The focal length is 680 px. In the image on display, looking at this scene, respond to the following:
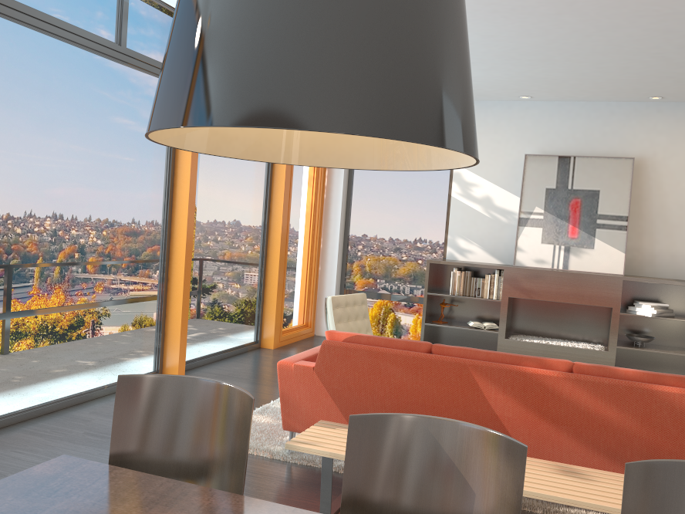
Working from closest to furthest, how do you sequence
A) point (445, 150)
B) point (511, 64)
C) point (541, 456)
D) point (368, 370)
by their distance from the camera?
point (445, 150), point (541, 456), point (368, 370), point (511, 64)

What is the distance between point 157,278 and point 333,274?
340 centimetres

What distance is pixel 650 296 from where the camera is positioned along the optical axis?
25.3 ft

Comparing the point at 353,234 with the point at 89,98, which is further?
the point at 353,234

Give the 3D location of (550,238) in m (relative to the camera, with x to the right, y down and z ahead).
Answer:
(2.40, -0.21, 7.93)

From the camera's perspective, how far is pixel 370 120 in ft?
3.04

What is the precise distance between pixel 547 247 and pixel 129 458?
6585 millimetres

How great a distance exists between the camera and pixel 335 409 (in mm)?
4079

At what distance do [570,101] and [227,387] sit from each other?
7.11 m

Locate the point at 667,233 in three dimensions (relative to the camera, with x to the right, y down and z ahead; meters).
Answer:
(3.69, -0.27, 7.79)

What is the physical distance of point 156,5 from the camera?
566cm

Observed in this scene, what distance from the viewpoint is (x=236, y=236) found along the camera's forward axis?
7269mm

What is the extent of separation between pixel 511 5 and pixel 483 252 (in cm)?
400

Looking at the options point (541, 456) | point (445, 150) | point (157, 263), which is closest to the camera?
point (445, 150)

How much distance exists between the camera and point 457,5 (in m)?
1.06

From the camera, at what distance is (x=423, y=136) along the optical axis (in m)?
0.96

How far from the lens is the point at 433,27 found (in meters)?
1.00

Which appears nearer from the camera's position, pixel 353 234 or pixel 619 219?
pixel 619 219

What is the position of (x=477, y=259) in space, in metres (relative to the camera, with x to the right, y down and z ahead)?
(1.68, 0.03, 8.53)

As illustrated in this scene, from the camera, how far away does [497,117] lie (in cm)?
842

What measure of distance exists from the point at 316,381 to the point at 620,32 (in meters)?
3.66

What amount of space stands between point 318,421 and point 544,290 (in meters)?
4.26

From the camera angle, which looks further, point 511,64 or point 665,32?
point 511,64
